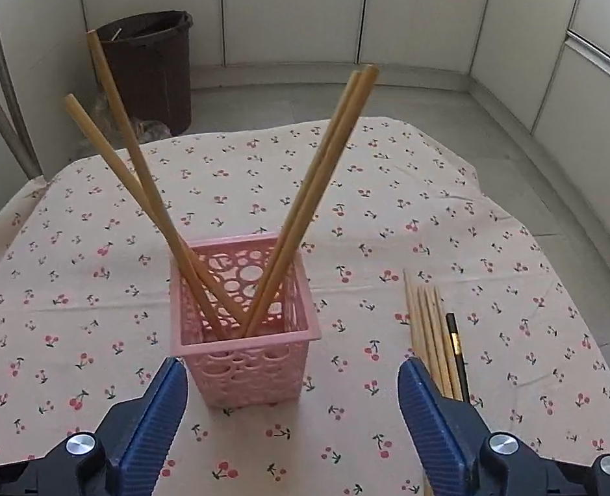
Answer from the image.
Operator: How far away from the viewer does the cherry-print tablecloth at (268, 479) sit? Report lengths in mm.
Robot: The camera is 232 mm from the cherry-print tablecloth at (268, 479).
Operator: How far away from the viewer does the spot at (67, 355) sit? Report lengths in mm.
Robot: The camera is 279 mm from the spot at (67, 355).
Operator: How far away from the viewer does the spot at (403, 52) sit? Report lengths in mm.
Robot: The camera is 1127 mm from the spot at (403, 52).
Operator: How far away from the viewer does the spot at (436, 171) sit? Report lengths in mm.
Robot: The camera is 456 mm from the spot at (436, 171).
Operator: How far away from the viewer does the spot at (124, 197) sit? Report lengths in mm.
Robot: The camera is 406 mm from the spot at (124, 197).
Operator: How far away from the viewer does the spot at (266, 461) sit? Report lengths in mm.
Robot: The camera is 240 mm from the spot at (266, 461).
